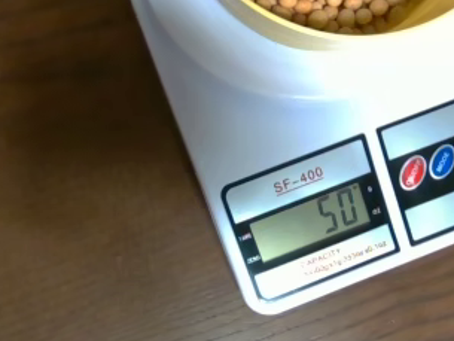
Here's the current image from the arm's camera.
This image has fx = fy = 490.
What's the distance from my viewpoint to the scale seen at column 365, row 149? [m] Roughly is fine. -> It's roughly 0.21m from the lens.
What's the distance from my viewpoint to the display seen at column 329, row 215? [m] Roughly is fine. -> It's roughly 0.21m from the lens.
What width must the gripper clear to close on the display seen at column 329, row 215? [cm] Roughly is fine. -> Around 2cm across.
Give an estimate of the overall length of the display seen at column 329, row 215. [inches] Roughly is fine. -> My estimate is 2in.
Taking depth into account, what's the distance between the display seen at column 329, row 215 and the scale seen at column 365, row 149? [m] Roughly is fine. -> About 0.03m apart.
